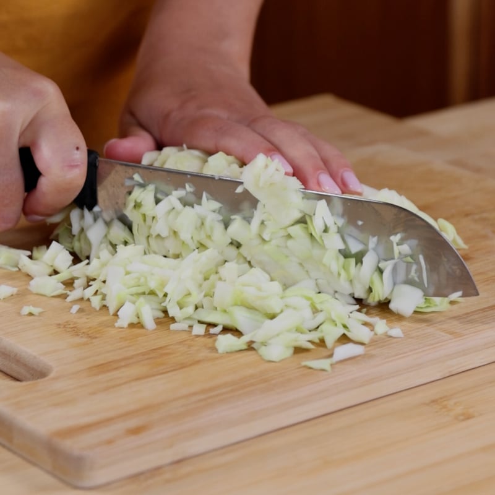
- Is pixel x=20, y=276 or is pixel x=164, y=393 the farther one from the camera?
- pixel x=20, y=276
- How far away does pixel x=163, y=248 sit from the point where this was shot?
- 29 inches
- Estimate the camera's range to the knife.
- 28 inches
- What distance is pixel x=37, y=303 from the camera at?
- 27 inches
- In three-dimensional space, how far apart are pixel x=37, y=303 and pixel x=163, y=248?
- 3 inches
